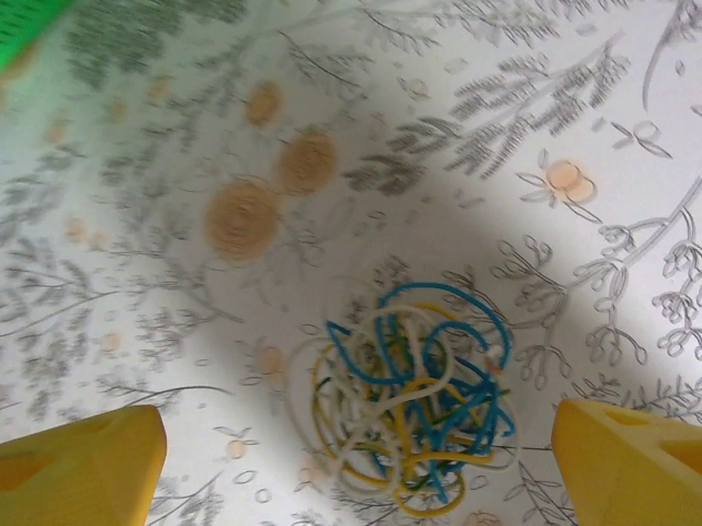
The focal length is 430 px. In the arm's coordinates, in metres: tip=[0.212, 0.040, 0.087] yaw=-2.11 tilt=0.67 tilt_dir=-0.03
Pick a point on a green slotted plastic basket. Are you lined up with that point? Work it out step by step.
Green slotted plastic basket: pixel (25, 19)
Where the gripper would land if lowered vertically: (408, 393)
Offset right in the picture ≈ -0.216 m
Offset up in the picture ≈ 0.195 m
Picture right, in the arm's axes = (cos(yaw), sin(yaw)) = (cos(-2.11), sin(-2.11)) = (-0.513, -0.858)
Picture up, in the arm's axes = (-sin(yaw), cos(yaw)) = (0.858, -0.513)
Move = offset right · picture right + offset up · picture up = -0.216 · (-0.513, -0.858) + 0.195 · (0.858, -0.513) = (0.278, 0.085) m
Goal = tip + move = (0.212, 0.040) + (0.278, 0.085) = (0.490, 0.125) m
Distance to move = √(0.278² + 0.085²) = 0.291 m
Lined up (within 0.02 m)? 0.291 ≥ 0.02, so no
